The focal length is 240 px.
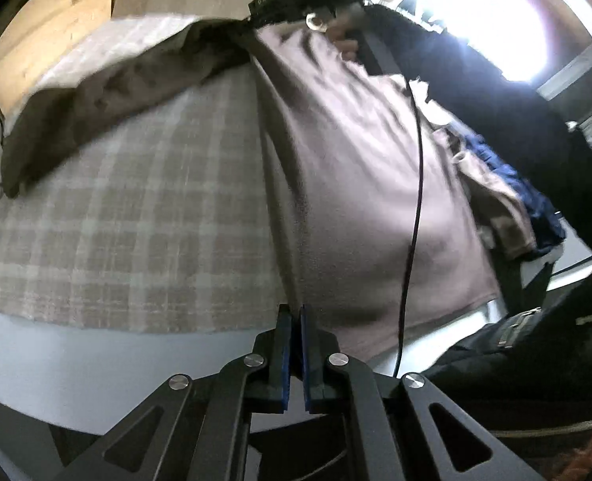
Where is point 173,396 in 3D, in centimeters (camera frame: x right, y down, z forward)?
(-3.6, 4.6, 5.5)

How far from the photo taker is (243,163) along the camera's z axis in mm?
213

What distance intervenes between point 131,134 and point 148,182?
0.064 meters

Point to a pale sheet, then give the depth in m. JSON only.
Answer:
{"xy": [175, 223], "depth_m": 0.167}

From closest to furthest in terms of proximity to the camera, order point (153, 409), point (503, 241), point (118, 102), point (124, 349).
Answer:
point (153, 409) < point (124, 349) < point (118, 102) < point (503, 241)

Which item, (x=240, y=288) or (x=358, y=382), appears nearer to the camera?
(x=358, y=382)

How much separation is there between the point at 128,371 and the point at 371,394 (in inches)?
6.20

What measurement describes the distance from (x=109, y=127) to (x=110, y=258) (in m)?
0.135

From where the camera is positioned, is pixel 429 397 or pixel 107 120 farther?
pixel 107 120

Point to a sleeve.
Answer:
[103, 106]

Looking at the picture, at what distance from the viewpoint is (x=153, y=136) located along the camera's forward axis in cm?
18.4

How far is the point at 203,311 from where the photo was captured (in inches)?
6.21

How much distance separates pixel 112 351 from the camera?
120 mm

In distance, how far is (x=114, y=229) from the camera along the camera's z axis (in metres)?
0.147

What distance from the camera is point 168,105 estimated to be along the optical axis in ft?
0.663

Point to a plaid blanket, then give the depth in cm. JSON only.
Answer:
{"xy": [135, 225], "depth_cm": 15.5}

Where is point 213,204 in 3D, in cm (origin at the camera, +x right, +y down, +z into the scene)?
(-6.6, -2.9, 18.7)

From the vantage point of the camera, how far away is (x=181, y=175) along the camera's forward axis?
0.182 meters

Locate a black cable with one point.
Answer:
(419,204)

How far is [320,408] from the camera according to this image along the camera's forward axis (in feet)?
0.214

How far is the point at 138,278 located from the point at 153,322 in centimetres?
3.3
